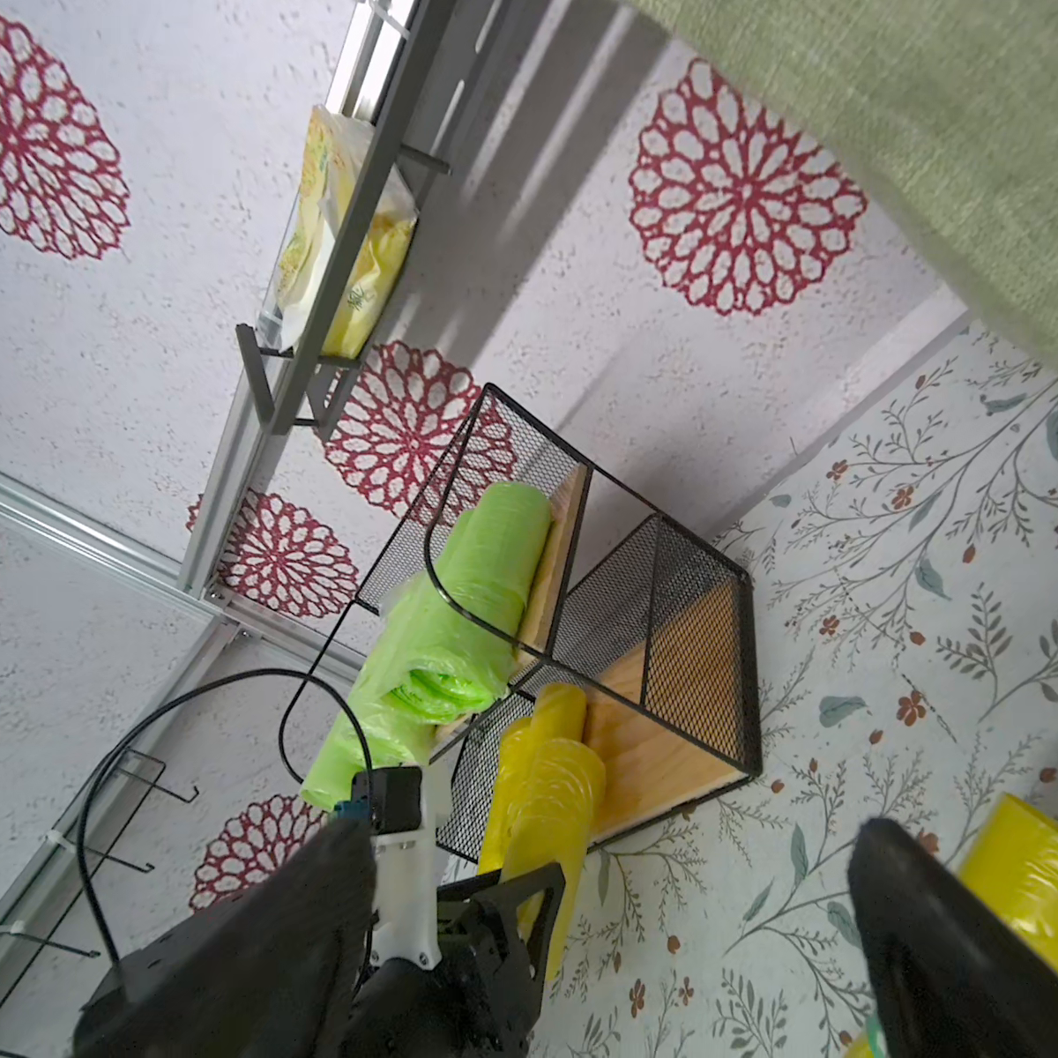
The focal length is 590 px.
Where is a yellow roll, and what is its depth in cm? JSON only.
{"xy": [566, 780], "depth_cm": 45.7}
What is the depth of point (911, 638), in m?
0.33
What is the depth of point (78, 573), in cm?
72.1
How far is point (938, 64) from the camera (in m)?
0.15
